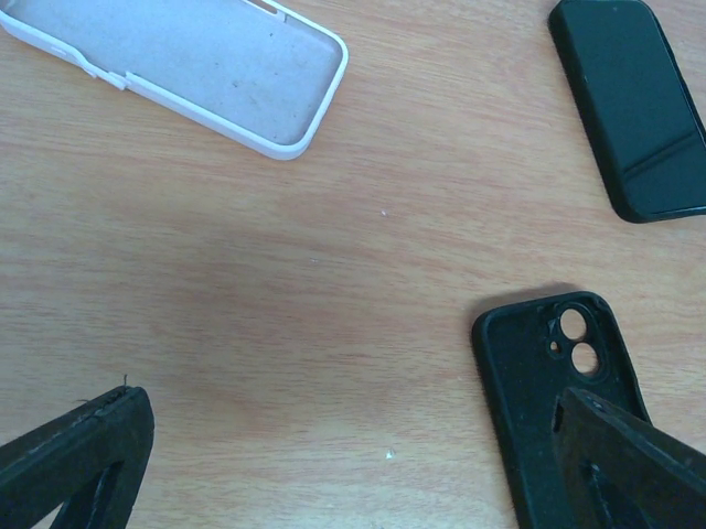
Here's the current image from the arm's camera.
Question: Which is nearer to the camera, would you say: the spot at (x=395, y=324) or the spot at (x=589, y=442)?
Answer: The spot at (x=589, y=442).

Question: Camera distance of the spot at (x=406, y=479)?
Answer: 18.3 centimeters.

Question: how far away is the spot at (x=192, y=479) from the spot at (x=395, y=324)
Answer: 10.5 centimeters.

Question: From this vantage point, how far off is the spot at (x=203, y=449)?
Answer: 16.9 centimeters.

Question: Quick one: depth of the spot at (x=436, y=505)?
Answer: 18.3 centimeters.

Question: Taking depth into account, what's the distance between the spot at (x=436, y=505) and the spot at (x=589, y=442)?
Answer: 12.6 centimeters.

